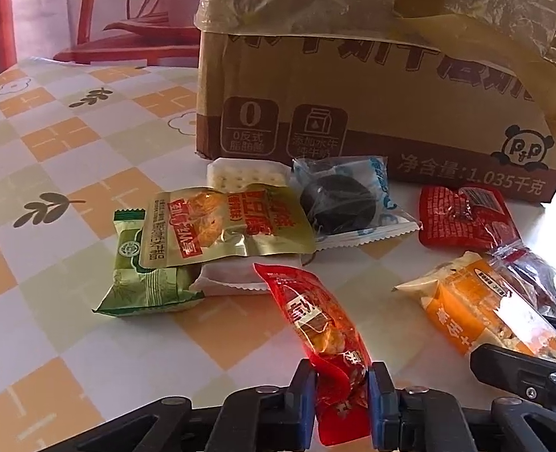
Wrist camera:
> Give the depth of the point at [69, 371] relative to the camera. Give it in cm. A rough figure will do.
17 cm
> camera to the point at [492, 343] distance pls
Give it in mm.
169 mm
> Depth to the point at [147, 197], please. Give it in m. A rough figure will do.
0.26 m
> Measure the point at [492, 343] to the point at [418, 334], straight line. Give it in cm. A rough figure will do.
4 cm
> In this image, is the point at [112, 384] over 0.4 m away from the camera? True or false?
false
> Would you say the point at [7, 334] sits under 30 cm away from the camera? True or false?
true
